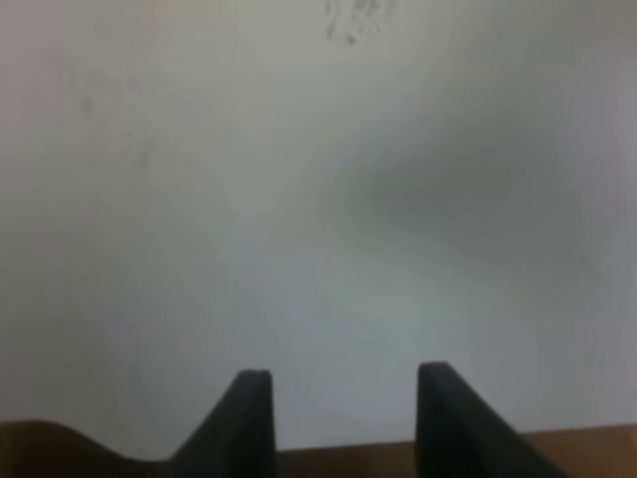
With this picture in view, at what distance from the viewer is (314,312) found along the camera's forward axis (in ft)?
1.029

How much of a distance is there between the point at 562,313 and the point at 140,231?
22.2 cm

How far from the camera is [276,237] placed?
316 millimetres

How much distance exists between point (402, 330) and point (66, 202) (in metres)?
0.187

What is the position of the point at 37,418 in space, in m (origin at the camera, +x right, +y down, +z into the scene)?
(-0.144, 0.091, 0.311)

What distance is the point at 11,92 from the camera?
0.322 meters

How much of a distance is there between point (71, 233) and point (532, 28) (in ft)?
0.866

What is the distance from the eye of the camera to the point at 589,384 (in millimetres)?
311

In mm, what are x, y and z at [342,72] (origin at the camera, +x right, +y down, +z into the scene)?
(11, -89, 321)

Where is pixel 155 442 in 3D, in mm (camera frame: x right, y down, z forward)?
(-84, 102, 310)

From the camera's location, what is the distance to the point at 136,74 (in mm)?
322

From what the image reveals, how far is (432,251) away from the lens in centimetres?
31.6

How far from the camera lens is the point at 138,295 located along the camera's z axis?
315mm

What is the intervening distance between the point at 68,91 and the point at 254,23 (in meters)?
0.104

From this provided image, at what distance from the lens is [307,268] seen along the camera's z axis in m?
0.315

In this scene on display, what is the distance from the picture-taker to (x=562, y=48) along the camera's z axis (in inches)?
12.64

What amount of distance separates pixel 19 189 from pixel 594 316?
304 millimetres

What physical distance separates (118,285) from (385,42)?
0.189m
